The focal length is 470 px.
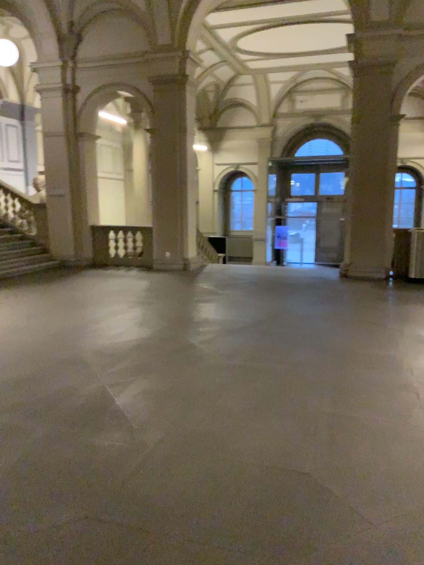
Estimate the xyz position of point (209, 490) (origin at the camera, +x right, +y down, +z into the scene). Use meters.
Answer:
(-0.01, 1.17, 2.58)

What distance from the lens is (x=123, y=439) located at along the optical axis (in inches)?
123

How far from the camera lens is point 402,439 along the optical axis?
3111 millimetres

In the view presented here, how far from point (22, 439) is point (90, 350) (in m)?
1.81

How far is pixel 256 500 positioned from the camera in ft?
8.15

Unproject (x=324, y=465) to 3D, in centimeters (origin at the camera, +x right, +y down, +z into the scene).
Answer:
(68, 113, 281)

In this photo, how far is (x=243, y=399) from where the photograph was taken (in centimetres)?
376

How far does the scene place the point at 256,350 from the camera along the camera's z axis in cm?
496

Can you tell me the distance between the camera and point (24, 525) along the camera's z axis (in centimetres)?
229

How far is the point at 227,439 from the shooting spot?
3.12 metres

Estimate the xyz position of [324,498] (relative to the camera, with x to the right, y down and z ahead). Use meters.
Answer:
(0.60, 1.18, 2.50)

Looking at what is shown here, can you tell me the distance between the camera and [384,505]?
244 cm

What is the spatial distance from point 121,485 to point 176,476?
31cm

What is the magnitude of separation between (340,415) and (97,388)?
1974 millimetres

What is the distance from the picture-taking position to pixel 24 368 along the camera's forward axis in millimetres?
4410

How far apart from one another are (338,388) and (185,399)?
50.6 inches
